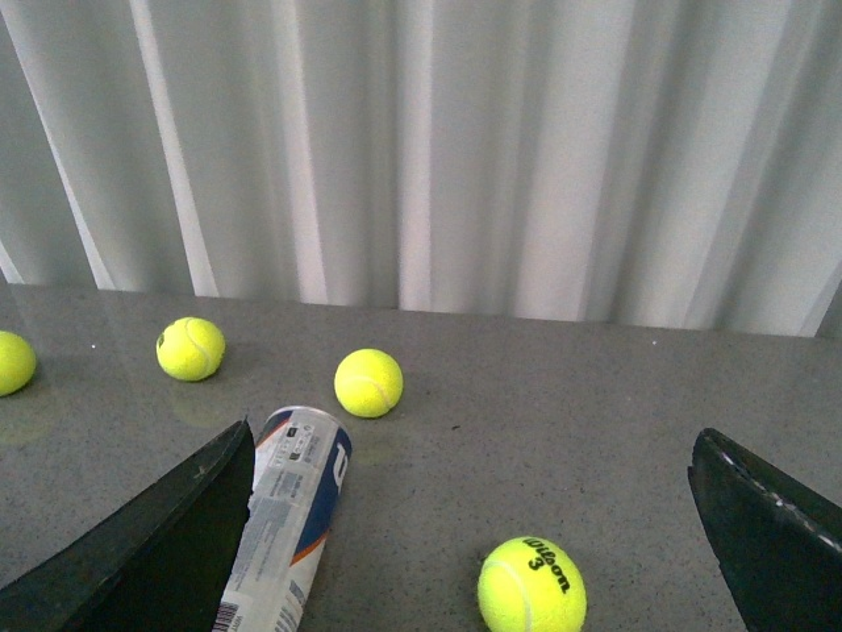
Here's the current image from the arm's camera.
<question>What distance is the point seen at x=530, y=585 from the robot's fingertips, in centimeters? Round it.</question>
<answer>around 24 centimeters</answer>
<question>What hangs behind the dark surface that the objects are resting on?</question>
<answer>A pale grey curtain</answer>
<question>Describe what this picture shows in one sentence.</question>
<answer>Four yellow-green tennis balls and a white, blue and orange can lie on a dark grey surface in front of a pale curtain, with two black gripper fingers at the edges.</answer>
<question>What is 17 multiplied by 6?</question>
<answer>17 multiplied by 6 is 102.</answer>
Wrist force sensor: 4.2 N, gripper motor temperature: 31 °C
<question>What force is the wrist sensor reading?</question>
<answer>4.2 N</answer>
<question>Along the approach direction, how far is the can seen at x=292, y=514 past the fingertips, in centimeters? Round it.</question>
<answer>around 15 centimeters</answer>
